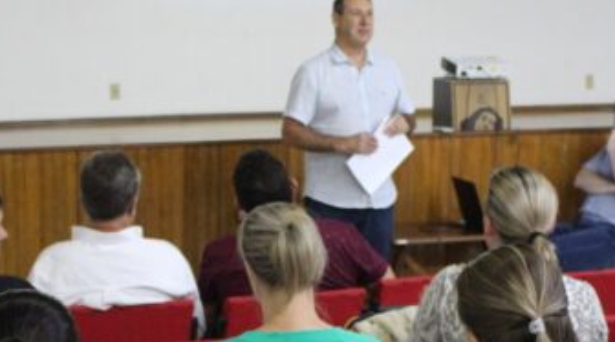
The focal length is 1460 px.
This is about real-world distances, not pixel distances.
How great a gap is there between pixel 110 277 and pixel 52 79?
18.3 ft

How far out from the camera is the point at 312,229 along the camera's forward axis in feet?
10.3

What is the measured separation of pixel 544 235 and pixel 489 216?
16cm

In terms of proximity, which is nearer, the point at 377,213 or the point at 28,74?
the point at 377,213

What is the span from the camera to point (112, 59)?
9.52m

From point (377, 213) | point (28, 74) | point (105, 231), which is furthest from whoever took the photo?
point (28, 74)

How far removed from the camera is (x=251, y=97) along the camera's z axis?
9.84 metres

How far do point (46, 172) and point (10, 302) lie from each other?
4046mm

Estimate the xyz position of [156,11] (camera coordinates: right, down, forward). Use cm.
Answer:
(-98, -103, 956)

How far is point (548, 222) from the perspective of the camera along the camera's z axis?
3.83m

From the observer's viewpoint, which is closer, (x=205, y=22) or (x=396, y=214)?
(x=396, y=214)

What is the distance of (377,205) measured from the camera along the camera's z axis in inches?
234

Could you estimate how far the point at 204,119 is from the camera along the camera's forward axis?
967 centimetres

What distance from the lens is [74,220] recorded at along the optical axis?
639 cm

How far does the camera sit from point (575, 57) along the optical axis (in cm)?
1043

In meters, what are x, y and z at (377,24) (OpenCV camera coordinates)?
(0.48, -0.99, 9.98)

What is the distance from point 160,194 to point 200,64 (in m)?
3.35

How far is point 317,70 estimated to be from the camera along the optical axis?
5902 millimetres

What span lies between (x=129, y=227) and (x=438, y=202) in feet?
8.87

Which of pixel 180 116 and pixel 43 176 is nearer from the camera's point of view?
pixel 43 176

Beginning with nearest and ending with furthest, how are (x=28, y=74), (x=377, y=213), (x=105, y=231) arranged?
1. (x=105, y=231)
2. (x=377, y=213)
3. (x=28, y=74)

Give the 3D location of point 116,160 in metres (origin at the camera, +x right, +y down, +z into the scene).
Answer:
(-0.54, -0.03, 4.11)

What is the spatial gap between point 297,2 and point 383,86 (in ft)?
12.7
